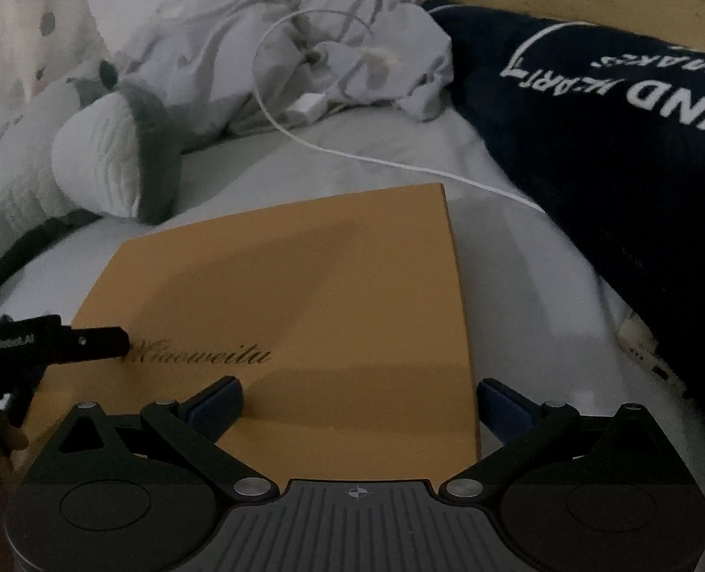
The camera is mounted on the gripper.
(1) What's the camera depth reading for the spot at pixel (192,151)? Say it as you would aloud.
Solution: fifty-seven centimetres
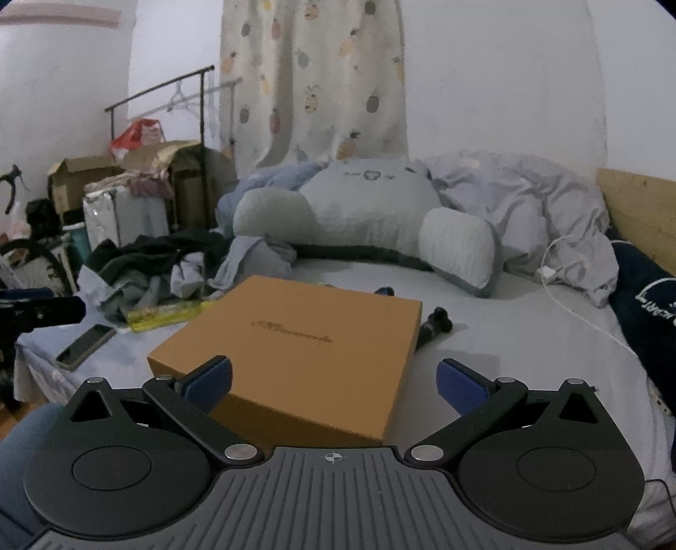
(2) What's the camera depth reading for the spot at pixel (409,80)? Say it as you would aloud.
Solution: one hundred twenty-eight centimetres
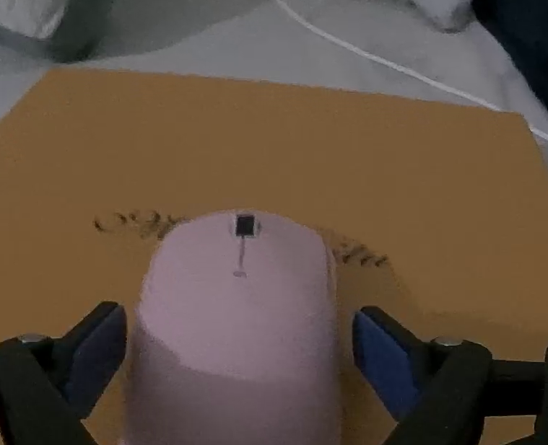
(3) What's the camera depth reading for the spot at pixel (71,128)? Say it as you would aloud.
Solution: twenty-five centimetres
